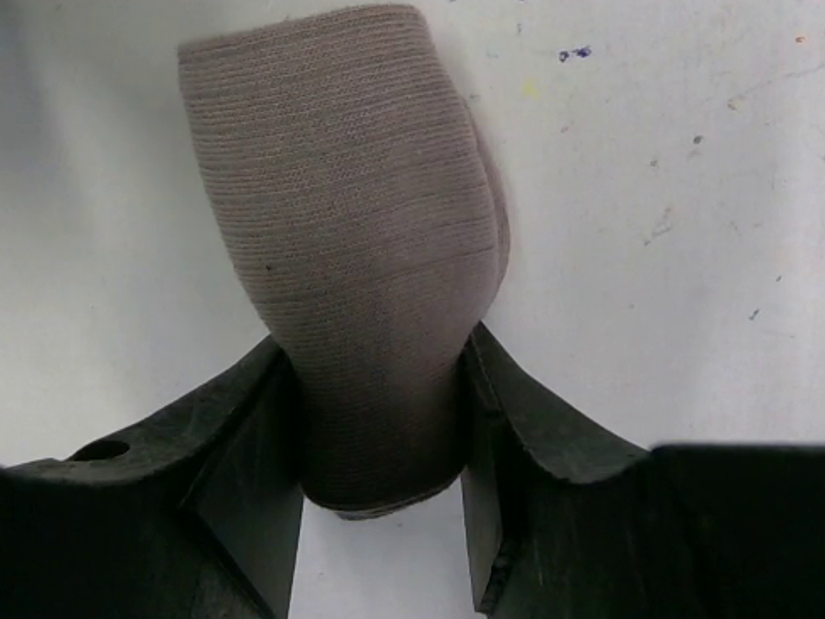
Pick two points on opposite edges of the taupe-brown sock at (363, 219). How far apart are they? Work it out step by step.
True size ~ 8.2 cm
Edges: (298, 21), (451, 483)
Apparent size = sqrt((451 - 298)**2 + (483 - 21)**2) = 487 px
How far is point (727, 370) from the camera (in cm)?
16.3
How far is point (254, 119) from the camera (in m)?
0.104
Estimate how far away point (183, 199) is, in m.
0.143
